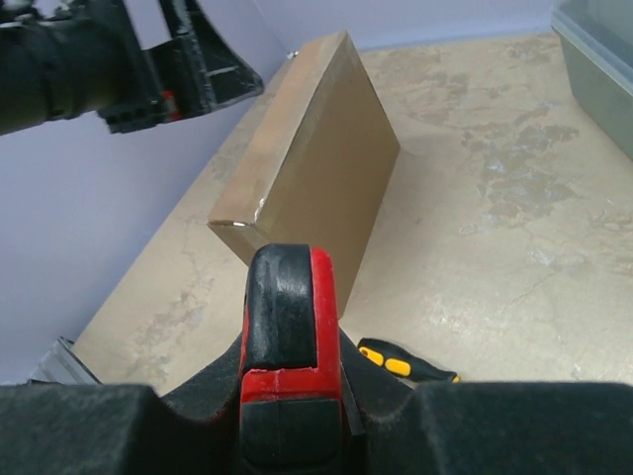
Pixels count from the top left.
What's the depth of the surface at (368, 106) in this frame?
514 millimetres.
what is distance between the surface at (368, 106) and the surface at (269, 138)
158 millimetres.
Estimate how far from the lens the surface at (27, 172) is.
628 millimetres.
